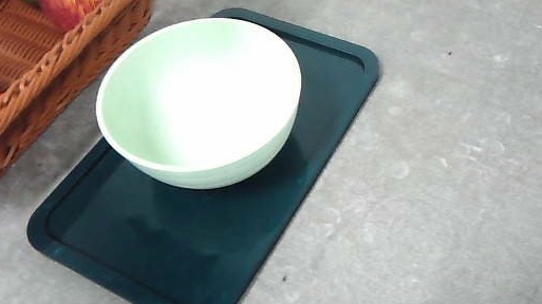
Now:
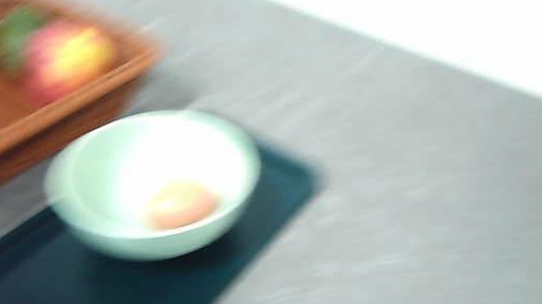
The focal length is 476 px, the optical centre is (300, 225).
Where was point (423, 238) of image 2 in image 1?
[512, 115]
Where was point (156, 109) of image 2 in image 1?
[188, 6]
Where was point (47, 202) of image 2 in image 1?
[102, 134]
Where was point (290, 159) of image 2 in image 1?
[345, 43]
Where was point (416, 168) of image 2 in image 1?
[497, 27]
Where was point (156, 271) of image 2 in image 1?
[223, 196]
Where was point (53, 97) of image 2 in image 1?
[77, 16]
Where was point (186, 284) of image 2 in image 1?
[256, 206]
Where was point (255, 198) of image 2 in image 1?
[313, 98]
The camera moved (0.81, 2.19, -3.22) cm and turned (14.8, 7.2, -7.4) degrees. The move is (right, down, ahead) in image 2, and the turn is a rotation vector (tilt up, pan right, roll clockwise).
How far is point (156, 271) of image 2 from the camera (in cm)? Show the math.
In image 1: (223, 196)
Lens distortion: small
Without the rotation = (223, 196) rotated by (-14.8, -7.2, 7.4) degrees = (155, 307)
Disparity in y = 307 - 271 = 36 px
Pixels from centre = 307 - 225 = 82 px
Depth = (focal length * move down - pixels from centre * move ahead) / disparity = (476 * 2.19 - 82 * (-3.22)) / 36 = (1042.44 - (-264.04)) / 36 = 1306.48 / 36 = 36.3 cm
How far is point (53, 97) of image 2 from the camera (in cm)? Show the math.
In image 1: (77, 16)
Lens distortion: small
Without the rotation = (77, 16) rotated by (-14.8, -7.2, 7.4) degrees = (43, 113)
Disparity in y = 113 - 97 = 16 px
Pixels from centre = 113 - 225 = -112 px
Depth = (focal length * move down - pixels from centre * move ahead) / disparity = (476 * 2.19 - (-112) * (-3.22)) / 16 = (1042.44 - 360.64) / 16 = 681.8 / 16 = 42.6 cm
